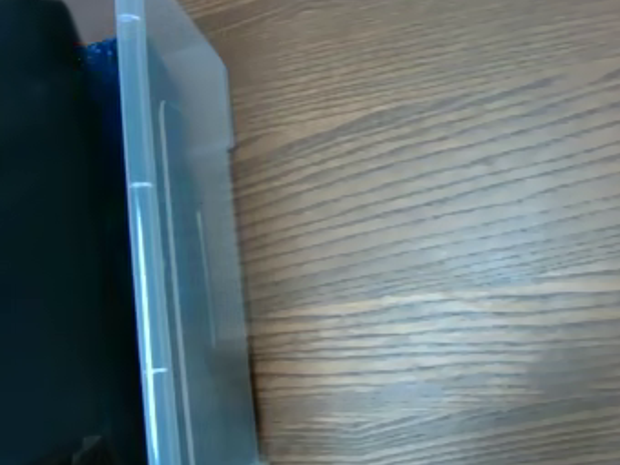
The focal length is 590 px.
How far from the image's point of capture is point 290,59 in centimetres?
41.0

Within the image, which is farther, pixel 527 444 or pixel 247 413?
pixel 247 413

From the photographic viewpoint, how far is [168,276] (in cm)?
28.6

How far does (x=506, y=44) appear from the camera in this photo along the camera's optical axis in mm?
363

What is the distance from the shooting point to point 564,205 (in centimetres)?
33.6

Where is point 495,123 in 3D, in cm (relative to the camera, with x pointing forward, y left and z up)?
(35.7, -11.5, 6.8)

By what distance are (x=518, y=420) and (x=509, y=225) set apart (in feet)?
0.375

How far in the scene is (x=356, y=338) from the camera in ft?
1.194

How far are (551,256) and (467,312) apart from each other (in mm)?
60

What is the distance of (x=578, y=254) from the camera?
0.329 meters

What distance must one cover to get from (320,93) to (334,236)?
9.7 cm

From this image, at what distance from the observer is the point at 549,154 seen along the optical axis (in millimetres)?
343

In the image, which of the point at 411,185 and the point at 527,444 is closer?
the point at 527,444

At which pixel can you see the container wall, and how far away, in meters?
[141, 199], 0.269 meters

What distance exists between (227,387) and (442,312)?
132mm

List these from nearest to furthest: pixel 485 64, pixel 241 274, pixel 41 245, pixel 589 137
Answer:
pixel 41 245 < pixel 589 137 < pixel 485 64 < pixel 241 274

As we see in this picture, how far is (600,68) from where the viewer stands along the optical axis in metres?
0.342

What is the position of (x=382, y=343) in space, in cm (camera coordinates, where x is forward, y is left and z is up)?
(35.8, -4.5, -6.8)
